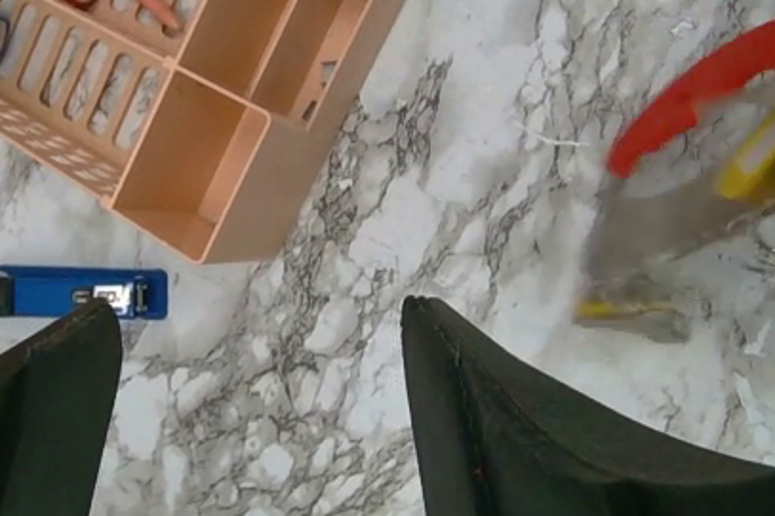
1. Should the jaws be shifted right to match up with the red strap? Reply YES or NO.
YES
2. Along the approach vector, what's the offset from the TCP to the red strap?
15.0 centimeters
